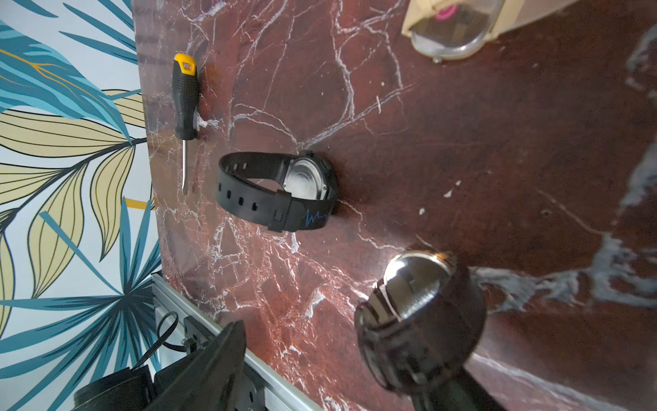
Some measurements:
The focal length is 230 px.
[INFO] closer_to_gripper the dark watch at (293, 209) or the black-and-yellow screwdriver: The dark watch.
